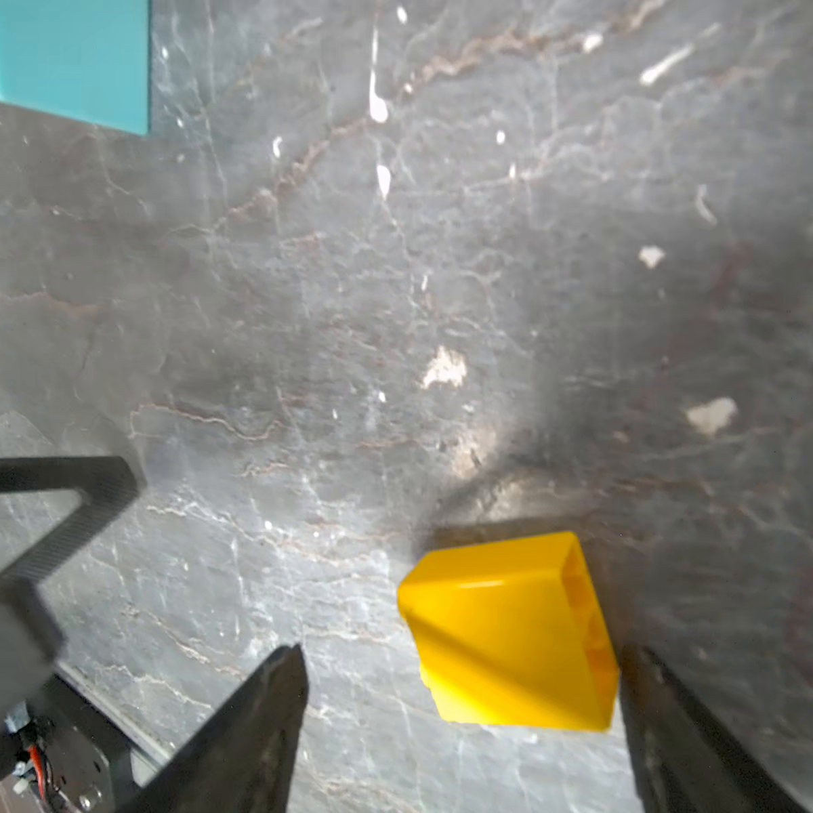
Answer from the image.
Which way and how far, on each of its three axes, should the hand travel to reach the small yellow brick at x=508, y=635? Use m. A rough figure will do. Positive means right and up and forward. -> (0.01, 0.01, 0.00)
